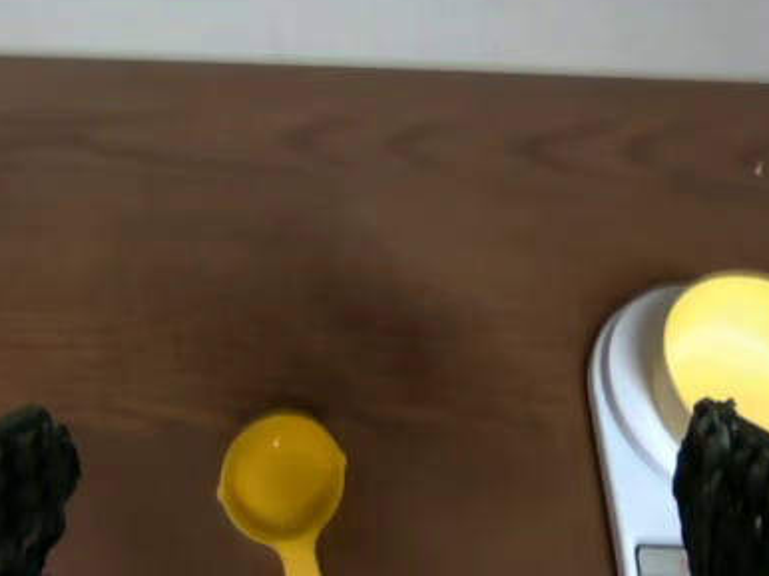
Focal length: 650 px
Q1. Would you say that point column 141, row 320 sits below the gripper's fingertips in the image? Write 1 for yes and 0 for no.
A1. 0.

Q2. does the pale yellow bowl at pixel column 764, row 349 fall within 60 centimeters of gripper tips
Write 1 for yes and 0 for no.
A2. 1

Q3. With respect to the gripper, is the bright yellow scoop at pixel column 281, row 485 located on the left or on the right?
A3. The answer is left.

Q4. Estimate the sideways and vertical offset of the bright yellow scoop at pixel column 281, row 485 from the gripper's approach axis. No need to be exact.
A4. You'd move 6 centimeters left and 22 centimeters down.

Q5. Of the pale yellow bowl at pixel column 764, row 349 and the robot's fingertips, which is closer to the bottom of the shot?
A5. The robot's fingertips are nearer the bottom of the shot than the pale yellow bowl at pixel column 764, row 349.

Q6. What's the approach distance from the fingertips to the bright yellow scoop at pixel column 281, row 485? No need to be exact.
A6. 19 centimeters.

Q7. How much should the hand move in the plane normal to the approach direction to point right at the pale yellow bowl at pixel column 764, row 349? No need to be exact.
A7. Go 23 centimeters right and 17 centimeters down.

